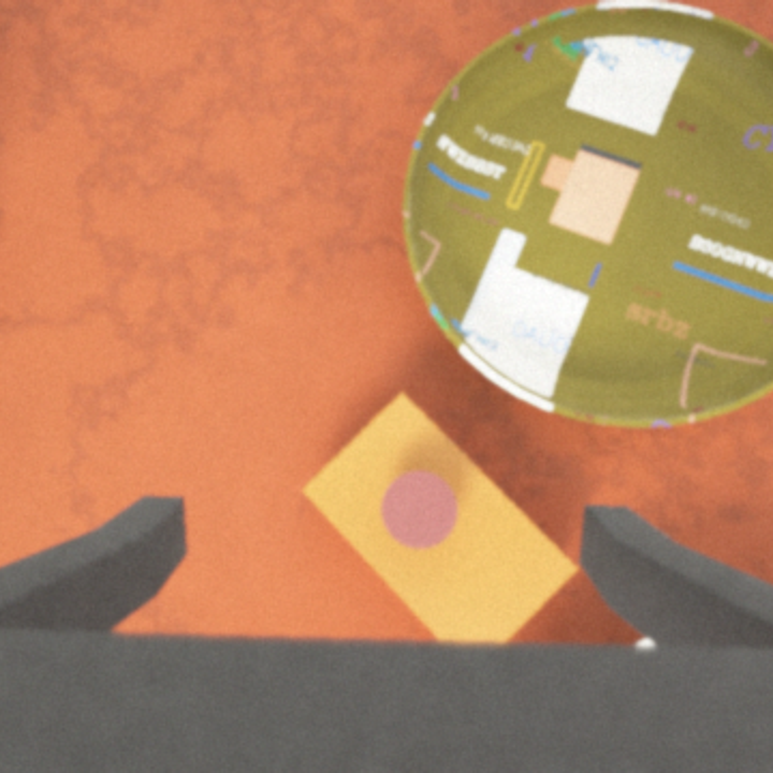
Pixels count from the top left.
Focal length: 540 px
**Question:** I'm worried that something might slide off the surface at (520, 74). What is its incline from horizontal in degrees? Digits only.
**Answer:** 38

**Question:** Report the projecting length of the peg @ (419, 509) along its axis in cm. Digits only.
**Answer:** 0.8

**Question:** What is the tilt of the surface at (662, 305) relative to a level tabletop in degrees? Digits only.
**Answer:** 0

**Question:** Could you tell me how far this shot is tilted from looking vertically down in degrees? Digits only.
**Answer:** 9

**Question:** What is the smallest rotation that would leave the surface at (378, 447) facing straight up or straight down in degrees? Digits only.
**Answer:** 0

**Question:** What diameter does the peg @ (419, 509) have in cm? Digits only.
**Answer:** 2.0

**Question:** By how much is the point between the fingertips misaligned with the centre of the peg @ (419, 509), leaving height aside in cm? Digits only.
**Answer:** 0.8

